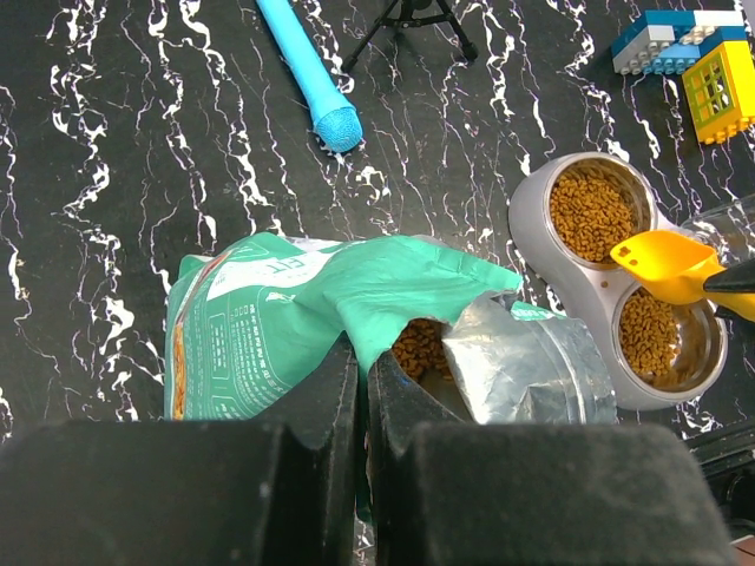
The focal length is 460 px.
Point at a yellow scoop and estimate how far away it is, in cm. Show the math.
Pixel: (673, 264)
Opposite edges: (676, 303), (697, 242)
Apparent span = sqrt((697 - 676)^2 + (303 - 242)^2) = 65 px
Physical span ≈ 5.8 cm
Distance from the camera = focal length * physical span / apparent span = 460 * 5.8 / 65 = 41.0 cm
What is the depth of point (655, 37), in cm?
52.9
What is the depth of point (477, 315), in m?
0.170
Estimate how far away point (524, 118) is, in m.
0.563
